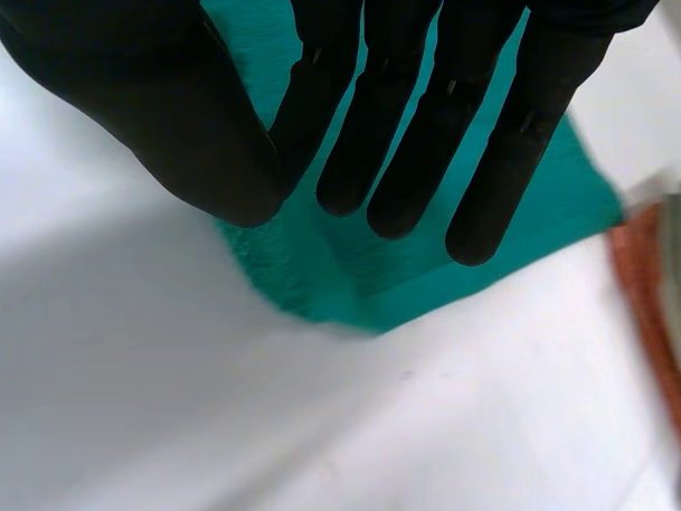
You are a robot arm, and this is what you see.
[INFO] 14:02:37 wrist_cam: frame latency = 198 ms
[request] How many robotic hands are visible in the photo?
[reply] One hand.
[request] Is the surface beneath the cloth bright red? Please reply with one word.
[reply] No.
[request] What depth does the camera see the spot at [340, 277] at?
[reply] 21.2cm
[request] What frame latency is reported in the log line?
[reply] The reported frame latency is 198 ms.
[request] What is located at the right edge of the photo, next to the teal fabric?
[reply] A reddish-brown object is next to the teal fabric at the right edge.
